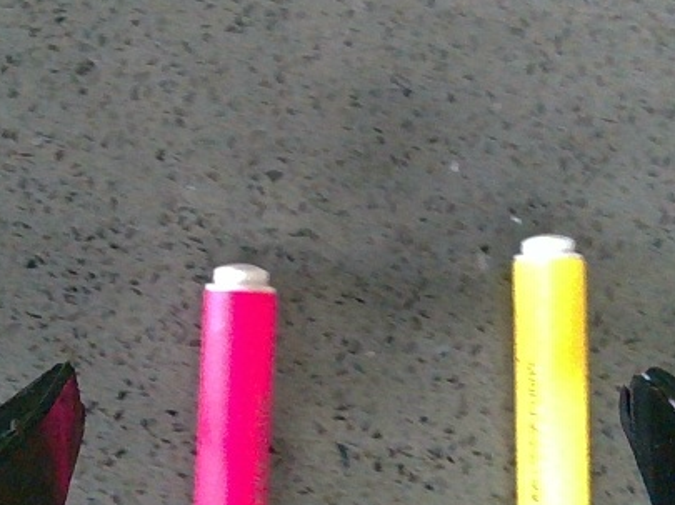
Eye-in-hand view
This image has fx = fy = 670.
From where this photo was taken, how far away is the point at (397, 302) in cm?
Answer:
15.8
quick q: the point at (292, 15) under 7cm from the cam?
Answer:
no
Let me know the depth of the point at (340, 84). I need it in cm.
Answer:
16.1
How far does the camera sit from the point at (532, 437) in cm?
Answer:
15.0
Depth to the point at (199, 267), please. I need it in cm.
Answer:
15.3
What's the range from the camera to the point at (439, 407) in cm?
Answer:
15.6
